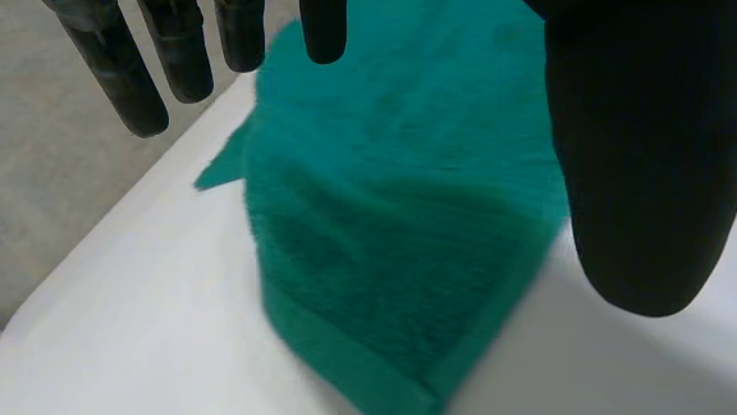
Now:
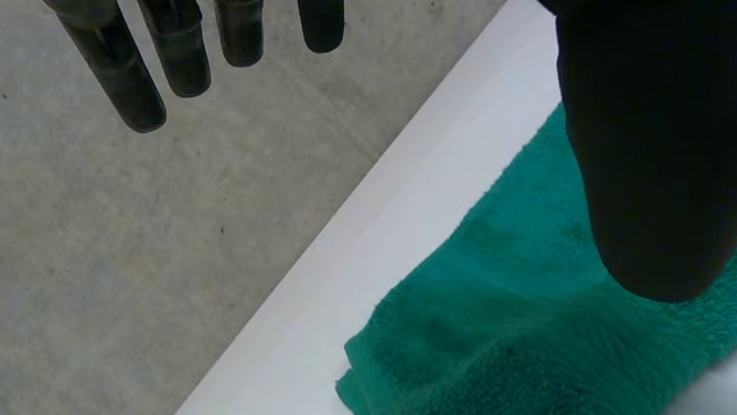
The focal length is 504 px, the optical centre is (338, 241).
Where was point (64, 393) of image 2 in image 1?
out of view
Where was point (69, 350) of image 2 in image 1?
out of view
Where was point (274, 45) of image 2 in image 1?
out of view
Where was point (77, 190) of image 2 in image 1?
out of view
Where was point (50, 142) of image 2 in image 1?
out of view
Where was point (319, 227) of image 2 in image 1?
[233, 75]
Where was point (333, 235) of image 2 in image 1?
[245, 82]
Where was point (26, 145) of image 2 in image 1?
out of view
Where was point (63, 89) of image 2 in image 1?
out of view
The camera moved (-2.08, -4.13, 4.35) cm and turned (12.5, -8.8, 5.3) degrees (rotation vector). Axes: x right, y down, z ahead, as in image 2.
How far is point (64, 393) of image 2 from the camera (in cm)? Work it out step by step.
Same point in image 1: out of view, so can't triangulate
Depth ≈ 58.7 cm
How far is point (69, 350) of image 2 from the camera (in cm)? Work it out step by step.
Same point in image 1: out of view, so can't triangulate
Depth ≈ 58.6 cm
